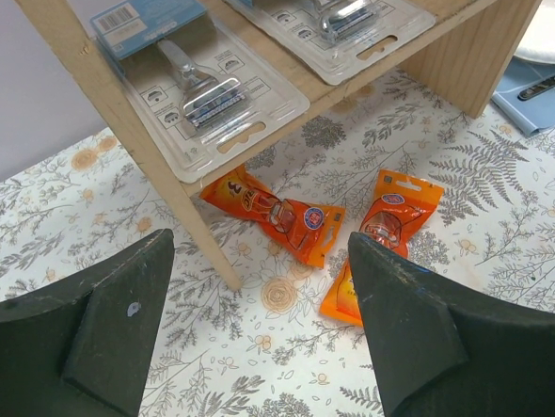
1. If the lens is focused on the orange snack packet near 305,228, should I tell the photographer to turn the focus farther or nearer to sharpen the razor pack near 342,12?
nearer
2. If two balls were rolled at equal speed straight from the camera, one to the orange snack packet near 305,228 and one to the razor pack near 342,12, which object would be hit later, the razor pack near 342,12 or the orange snack packet near 305,228?
the orange snack packet
